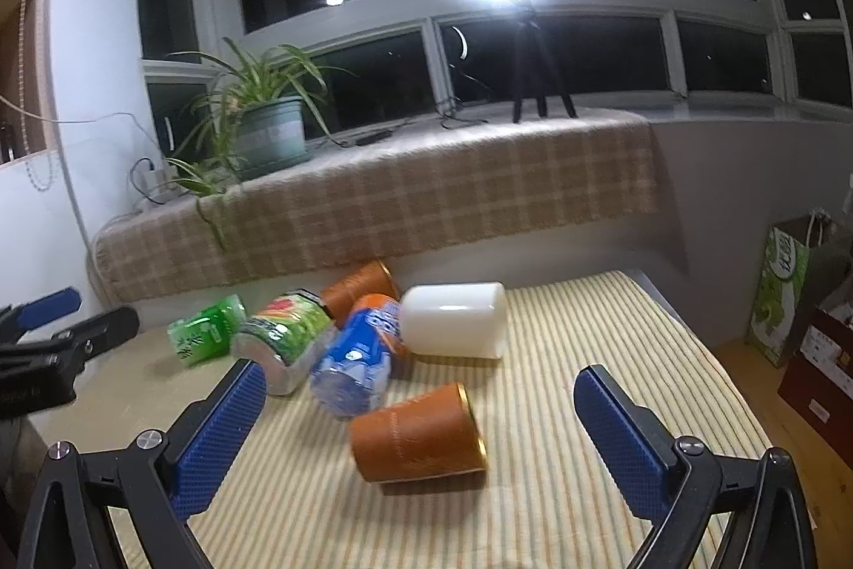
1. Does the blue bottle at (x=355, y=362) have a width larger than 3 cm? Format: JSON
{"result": true}
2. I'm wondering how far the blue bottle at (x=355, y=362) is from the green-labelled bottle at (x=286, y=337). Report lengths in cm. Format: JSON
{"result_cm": 8.6}
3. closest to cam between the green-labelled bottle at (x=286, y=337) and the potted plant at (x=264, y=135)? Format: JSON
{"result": "green-labelled bottle"}
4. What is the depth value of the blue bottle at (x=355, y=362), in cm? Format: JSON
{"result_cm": 30.6}
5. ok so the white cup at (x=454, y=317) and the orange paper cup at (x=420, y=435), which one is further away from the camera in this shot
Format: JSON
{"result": "white cup"}
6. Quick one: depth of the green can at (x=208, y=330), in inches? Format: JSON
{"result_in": 17.1}
